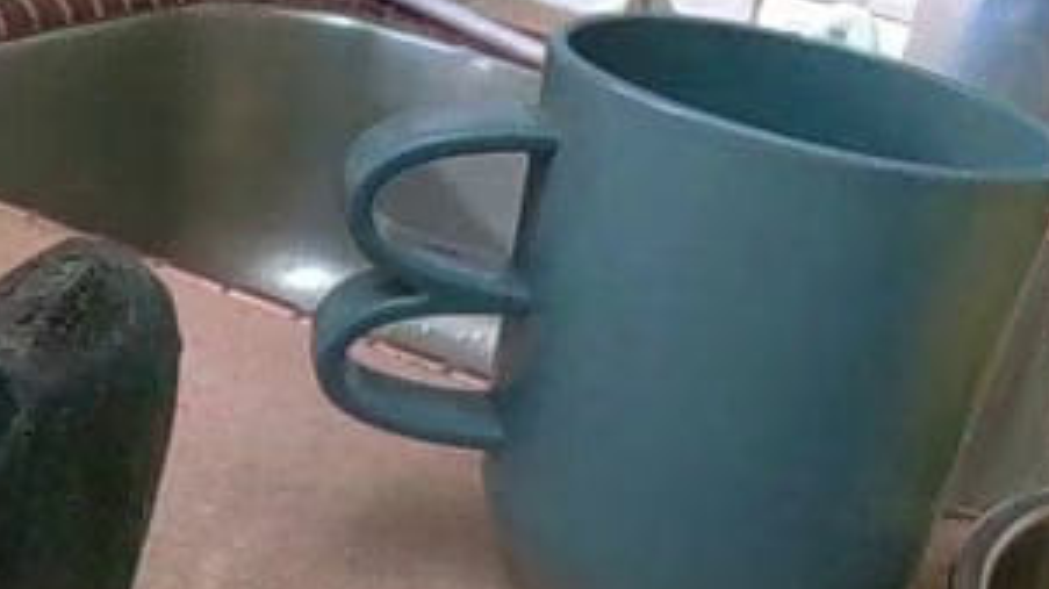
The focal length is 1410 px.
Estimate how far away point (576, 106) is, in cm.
20.8
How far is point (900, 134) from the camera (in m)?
0.258
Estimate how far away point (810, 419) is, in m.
0.205
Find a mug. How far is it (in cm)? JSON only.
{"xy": [778, 235], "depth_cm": 19.4}
